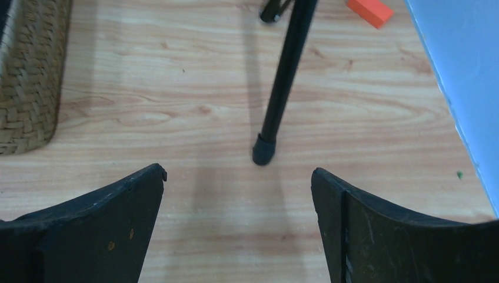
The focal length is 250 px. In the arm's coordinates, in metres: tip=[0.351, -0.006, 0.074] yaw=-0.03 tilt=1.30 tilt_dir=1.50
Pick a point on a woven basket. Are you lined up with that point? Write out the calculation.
Woven basket: at (37, 20)
Spot straight below the gripper: (230, 192)
Offset right in the picture ≈ -0.156 m
Offset up in the picture ≈ 0.119 m
Picture right, in the arm's axes = (cos(yaw), sin(yaw)) = (cos(-0.03), sin(-0.03)) = (1.000, -0.030)
Picture up, in the arm's axes = (-sin(yaw), cos(yaw)) = (0.030, 1.000)
Move = offset right × picture right + offset up × picture up = -0.156 × (1.000, -0.030) + 0.119 × (0.030, 1.000) = (-0.152, 0.124) m
New position = tip + move = (0.351, -0.006) + (-0.152, 0.124) = (0.199, 0.118) m
Length of the move = √((-0.152)² + 0.124²) = 0.196 m
Lined up (within 0.02 m)? 0.196 ≥ 0.02, so no
